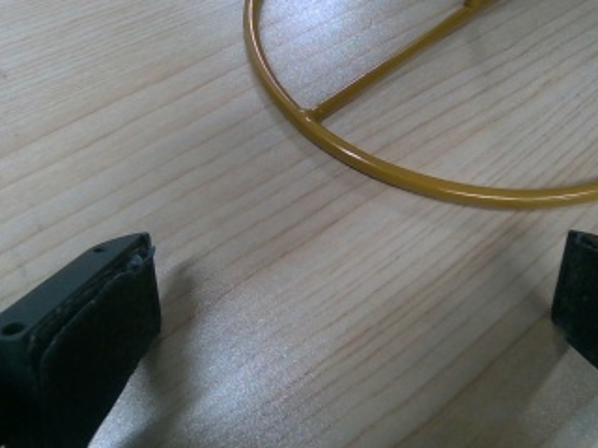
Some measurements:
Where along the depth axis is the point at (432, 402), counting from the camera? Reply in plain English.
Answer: Somewhere near 89 mm.
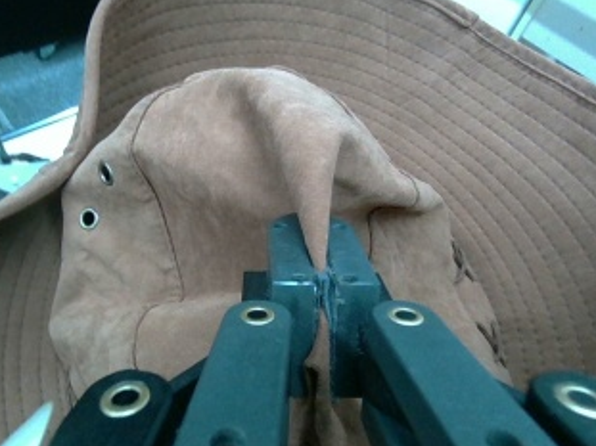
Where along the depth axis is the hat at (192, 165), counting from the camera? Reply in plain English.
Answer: Somewhere near 143 mm.
